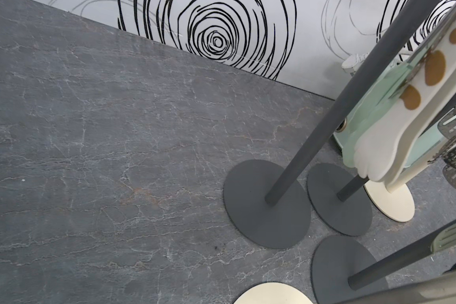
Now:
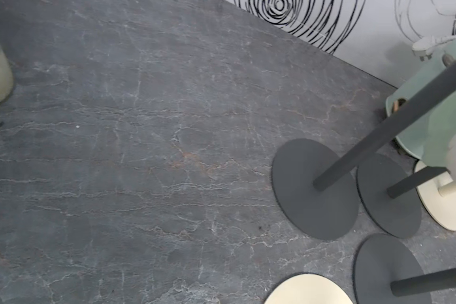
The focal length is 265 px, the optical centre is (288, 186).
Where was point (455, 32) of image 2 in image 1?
hidden
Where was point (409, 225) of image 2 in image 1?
[360, 223]
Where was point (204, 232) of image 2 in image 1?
[160, 260]
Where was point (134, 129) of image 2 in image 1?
[82, 174]
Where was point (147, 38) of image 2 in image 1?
[90, 88]
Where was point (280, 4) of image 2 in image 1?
[219, 42]
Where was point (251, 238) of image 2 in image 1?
[208, 258]
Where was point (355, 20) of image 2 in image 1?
[290, 48]
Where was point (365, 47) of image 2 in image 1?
[305, 69]
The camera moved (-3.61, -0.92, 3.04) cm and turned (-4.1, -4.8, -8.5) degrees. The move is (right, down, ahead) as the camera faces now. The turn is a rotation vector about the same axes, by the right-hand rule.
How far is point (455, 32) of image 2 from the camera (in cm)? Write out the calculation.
Match in image 1: hidden, so can't triangulate
Depth ≈ 54.5 cm
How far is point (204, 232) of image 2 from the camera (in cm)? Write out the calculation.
Match in image 1: (160, 260)
Lens distortion: small, but non-square pixels can throw off triangulation
Depth ≈ 26.5 cm
